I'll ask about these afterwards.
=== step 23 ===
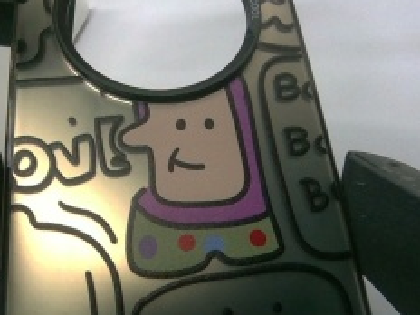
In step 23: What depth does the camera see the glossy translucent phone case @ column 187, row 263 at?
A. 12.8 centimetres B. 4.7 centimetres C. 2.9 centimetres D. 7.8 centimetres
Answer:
D
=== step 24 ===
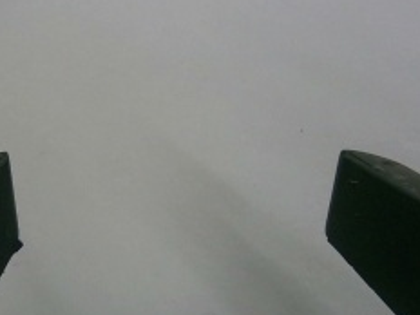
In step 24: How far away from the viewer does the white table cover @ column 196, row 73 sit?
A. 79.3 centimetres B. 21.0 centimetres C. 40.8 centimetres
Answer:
B
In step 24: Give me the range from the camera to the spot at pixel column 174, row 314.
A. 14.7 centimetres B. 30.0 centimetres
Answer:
A
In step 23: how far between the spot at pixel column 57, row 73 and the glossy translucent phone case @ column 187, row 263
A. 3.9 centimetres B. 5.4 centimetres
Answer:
B
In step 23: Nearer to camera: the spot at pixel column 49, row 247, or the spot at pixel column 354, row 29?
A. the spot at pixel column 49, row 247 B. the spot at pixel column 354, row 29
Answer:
A
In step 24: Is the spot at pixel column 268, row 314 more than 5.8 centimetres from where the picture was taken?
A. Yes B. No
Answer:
A
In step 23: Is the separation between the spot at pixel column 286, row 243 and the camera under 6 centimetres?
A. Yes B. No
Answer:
B
